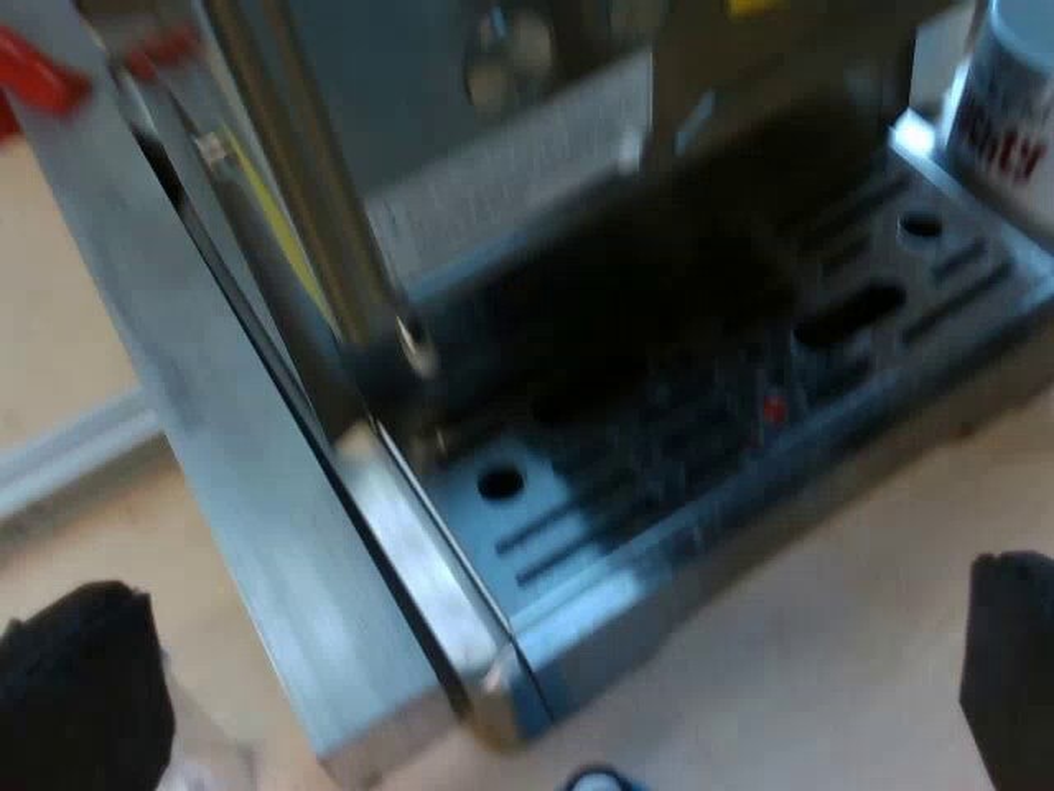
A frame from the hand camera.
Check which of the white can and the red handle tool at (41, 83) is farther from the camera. The red handle tool
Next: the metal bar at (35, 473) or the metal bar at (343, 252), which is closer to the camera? The metal bar at (343, 252)
